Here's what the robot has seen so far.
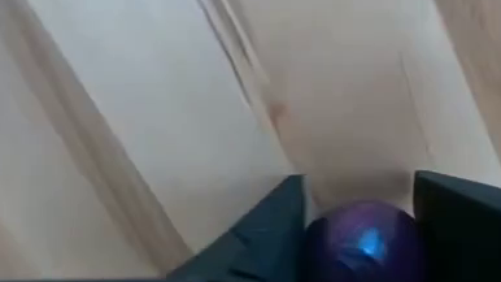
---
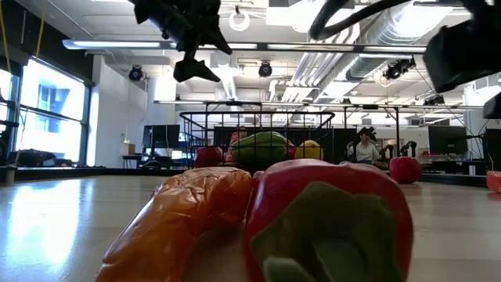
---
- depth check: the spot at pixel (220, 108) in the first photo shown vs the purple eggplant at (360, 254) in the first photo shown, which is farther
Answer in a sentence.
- Between the spot at pixel (220, 108) in the first photo shown and the purple eggplant at (360, 254) in the first photo shown, the object deeper in the scene is the spot at pixel (220, 108) in the first photo shown.
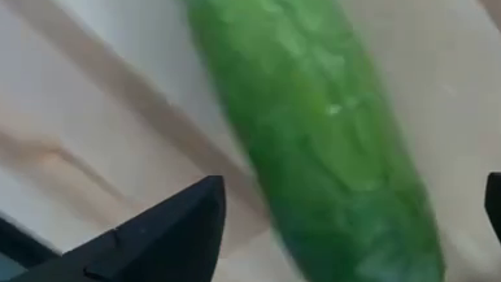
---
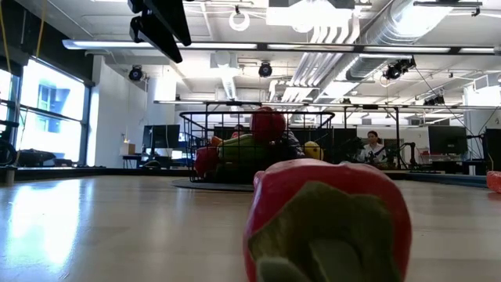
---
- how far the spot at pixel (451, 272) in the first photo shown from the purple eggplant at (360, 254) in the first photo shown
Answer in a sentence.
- The purple eggplant at (360, 254) in the first photo shown lies at a distance from the spot at pixel (451, 272) in the first photo shown of about 1.8 cm.
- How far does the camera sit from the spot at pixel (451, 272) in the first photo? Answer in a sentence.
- The spot at pixel (451, 272) in the first photo has a depth from the camera of 7.6 cm.
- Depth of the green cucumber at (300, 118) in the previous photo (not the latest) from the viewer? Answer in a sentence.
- Seen from the camera, the green cucumber at (300, 118) in the previous photo (not the latest) lies at a depth of 9.7 cm.
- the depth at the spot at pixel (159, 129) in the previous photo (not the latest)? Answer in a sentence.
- Measured from the camera, the spot at pixel (159, 129) in the previous photo (not the latest) is 15.2 cm away.
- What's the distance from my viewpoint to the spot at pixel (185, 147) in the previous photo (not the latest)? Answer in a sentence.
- The camera is separated from the spot at pixel (185, 147) in the previous photo (not the latest) by 15.5 cm.
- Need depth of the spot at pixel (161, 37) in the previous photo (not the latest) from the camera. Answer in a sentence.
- The range from the camera to the spot at pixel (161, 37) in the previous photo (not the latest) is 13.0 cm.
